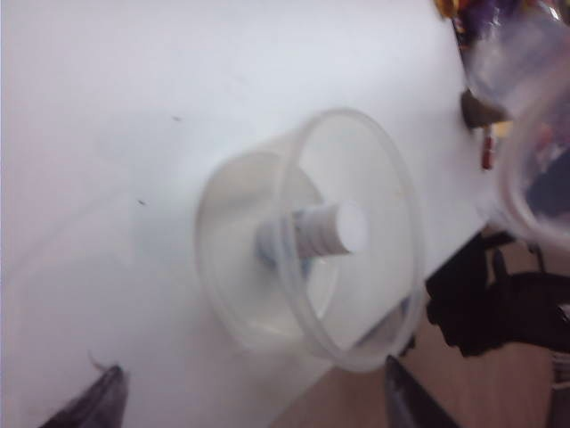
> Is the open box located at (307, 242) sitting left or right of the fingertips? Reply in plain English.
I'm going with right.
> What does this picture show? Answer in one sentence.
A clear plastic tub with a small white-capped bottle in it sits on a white table, with another clear container at the right edge and dark gripper fingertips at the bottom.
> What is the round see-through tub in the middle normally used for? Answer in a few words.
Holding or storing things.
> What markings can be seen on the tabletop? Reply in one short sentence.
There are a few small dark specks on the white surface.
